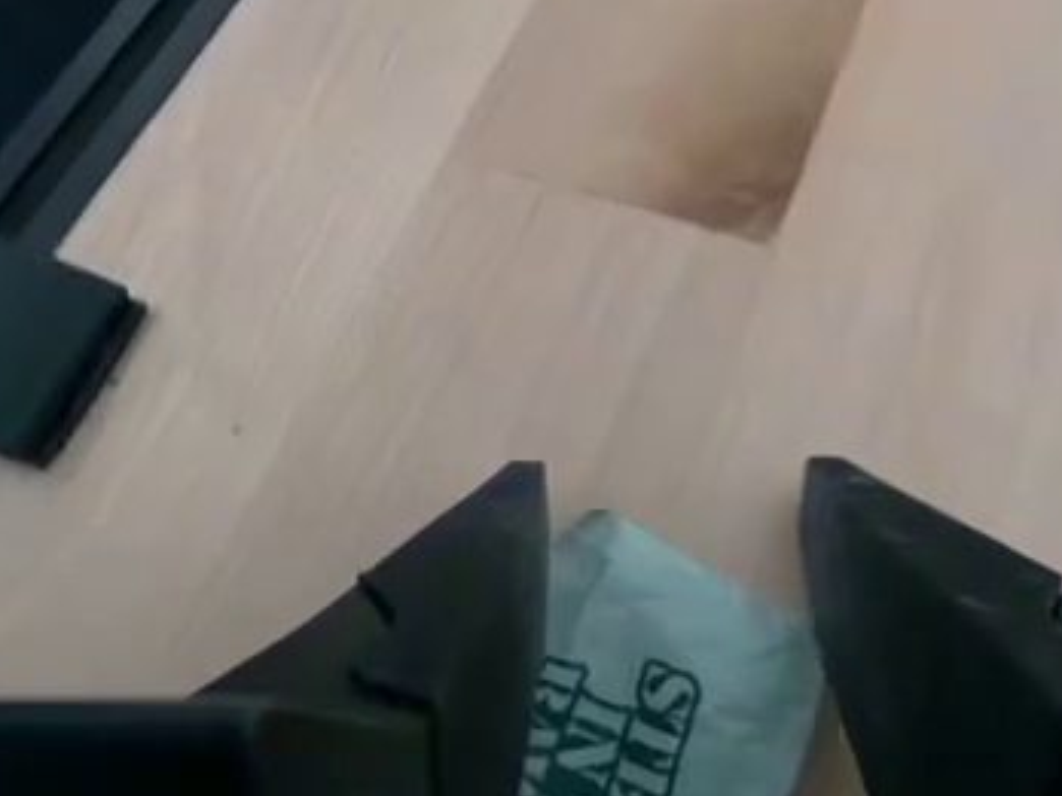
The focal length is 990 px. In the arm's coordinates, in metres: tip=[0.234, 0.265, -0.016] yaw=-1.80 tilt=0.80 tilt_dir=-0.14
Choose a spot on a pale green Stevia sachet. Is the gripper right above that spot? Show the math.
Pale green Stevia sachet: pixel (648, 693)
Where the gripper would land: (671, 496)
Error right in the picture ≈ -0.003 m
Error up in the picture ≈ -0.021 m
Picture right, in the arm's axes = (cos(yaw), sin(yaw)) = (cos(-1.80), sin(-1.80)) = (-0.227, -0.974)
Picture up, in the arm's axes = (-sin(yaw), cos(yaw)) = (0.974, -0.227)
Move = error right × picture right + error up × picture up = -0.003 × (-0.227, -0.974) + (-0.021) × (0.974, -0.227) = (-0.020, 0.008) m
Goal = tip + move = (0.234, 0.265) + (-0.020, 0.008) = (0.214, 0.273) m
Distance to move = √((-0.020)² + 0.008²) = 0.022 m
Lined up (within 0.02 m)? 0.022 ≥ 0.02, so no
